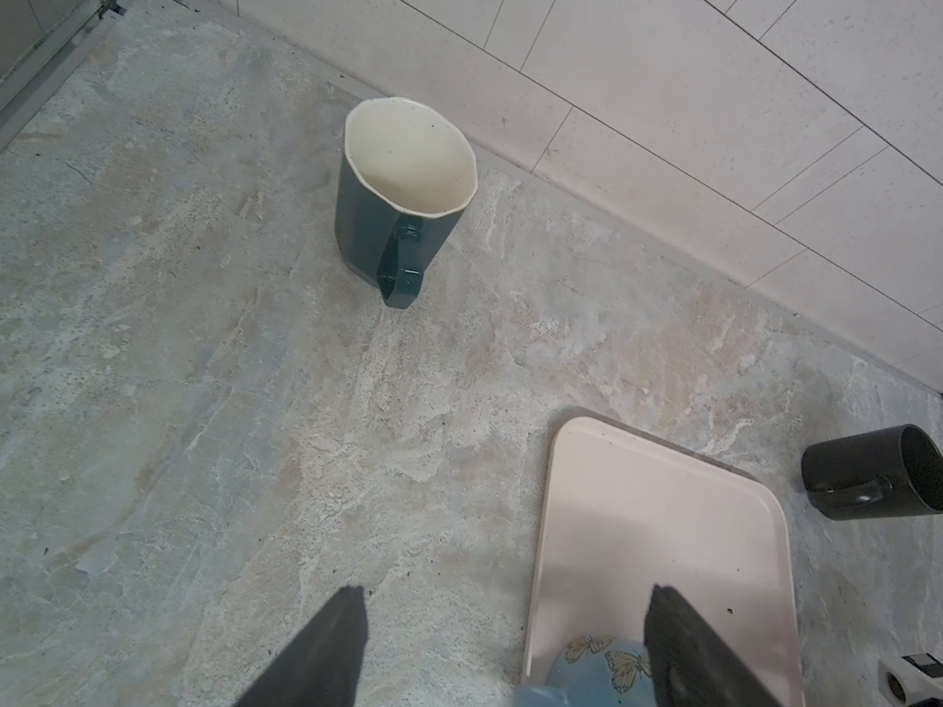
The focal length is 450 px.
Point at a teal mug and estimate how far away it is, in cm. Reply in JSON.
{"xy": [409, 183], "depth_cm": 34.3}
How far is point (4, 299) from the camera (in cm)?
26.2
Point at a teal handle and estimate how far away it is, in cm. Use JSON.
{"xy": [539, 705], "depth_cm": 25.4}
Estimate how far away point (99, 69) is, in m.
0.329
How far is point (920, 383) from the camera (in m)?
0.742
